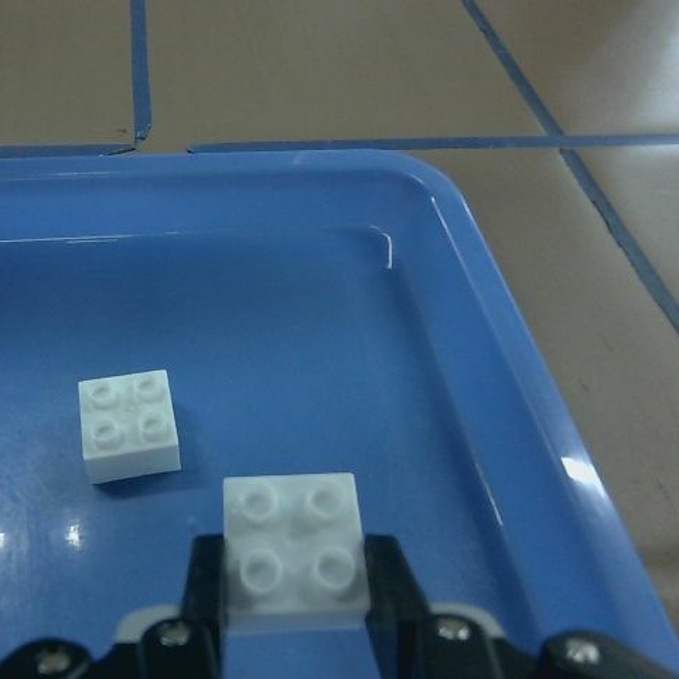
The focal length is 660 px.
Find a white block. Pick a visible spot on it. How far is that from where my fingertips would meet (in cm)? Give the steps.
Where the fingertips would meet: at (294, 576), depth: about 16.0 cm
White block: at (294, 565), depth: about 15.1 cm
Ahead = object depth - fingertip depth = 15.1 - 16.0 = -0.9 cm
Right of the fingertips: about -0.1 cm
Down from the fingertips: about -0.6 cm
Distance = sqrt(ahead^2 + right^2 + down^2) = sqrt((-0.9)^2 + (-0.1)^2 + (-0.6)^2) = 1.1 cm
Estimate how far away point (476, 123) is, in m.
0.39
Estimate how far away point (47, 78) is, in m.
0.39
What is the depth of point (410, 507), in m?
0.24
